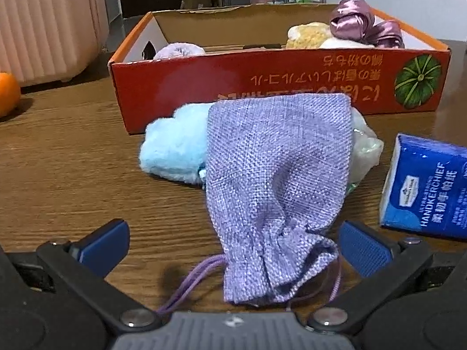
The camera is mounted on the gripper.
**If each half of the frame held a separate inventory, which half's inventory, right or left, would contain the mauve satin scrunchie?**
Right

**To push the blue handkerchief tissue pack closer to the lilac drawstring pouch, which way in the camera image should the gripper shove it, left or right?**
Left

**Suppose a light puff of air blows the mauve satin scrunchie slightly toward the camera's left. Do the mauve satin scrunchie and the lilac drawstring pouch end up closer together or further apart?**
Closer together

**Suppose the photo is turned upside down. Does the lilac drawstring pouch end up nearer the bottom than the mauve satin scrunchie?**
No

**From which side should air be blown at the blue handkerchief tissue pack to move it away from the photo's middle, right or left?**
Left

**Which half of the photo should I crop off to keep the part of the pink ribbed case @ 13,0, right or left?**
Right

